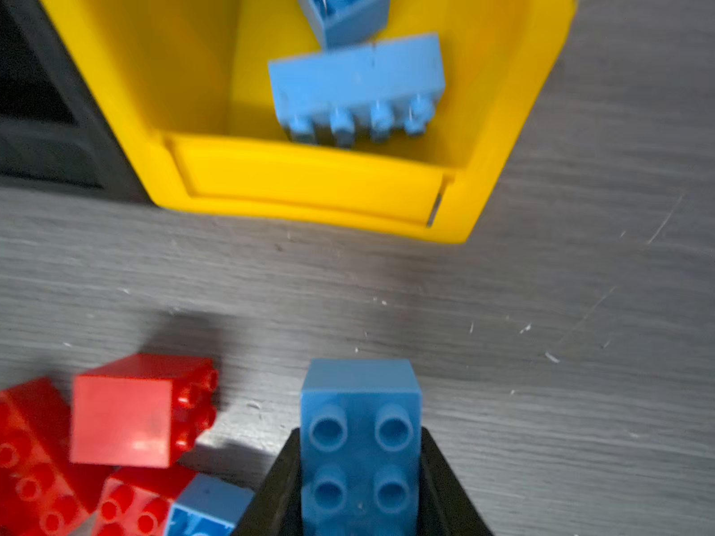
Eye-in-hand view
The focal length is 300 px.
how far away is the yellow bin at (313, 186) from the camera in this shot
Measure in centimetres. About 10.4 centimetres
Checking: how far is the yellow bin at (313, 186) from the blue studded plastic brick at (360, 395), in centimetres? About 6.5 centimetres
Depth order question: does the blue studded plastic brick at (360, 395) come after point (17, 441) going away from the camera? No
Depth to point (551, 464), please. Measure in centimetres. About 13.7 centimetres
